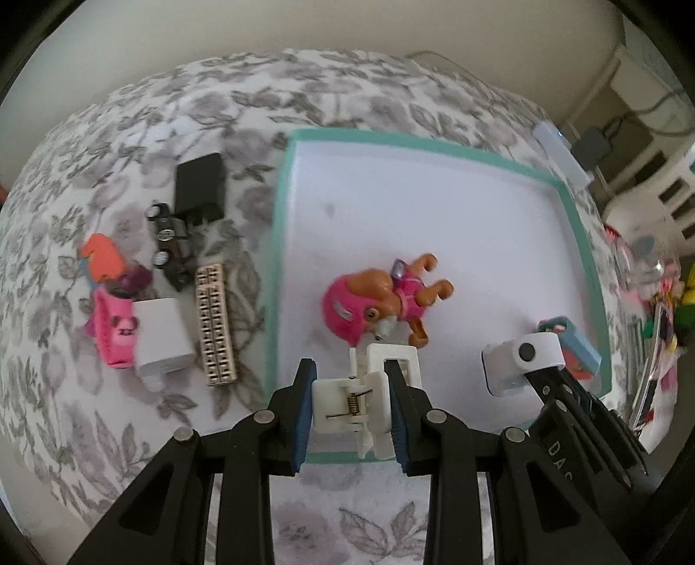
What's the distance to pixel [339, 366] from the camera position? Give it in centimeters. 16.6 cm
How far away from the viewer does pixel [347, 125] sit? Give it in centimeters. 23.0 cm
Which object, pixel [164, 324] or pixel [225, 440], has more distance to the camera? pixel [164, 324]
Is pixel [304, 231] out past 7.7 cm from the camera? (yes/no) yes
Kindly provide the distance between pixel [339, 366] and pixel [225, 440]. Give it in centimeters. 10.1 cm
how far apart pixel [347, 125] and pixel [164, 324]
Give it in centimeters. 24.1 cm
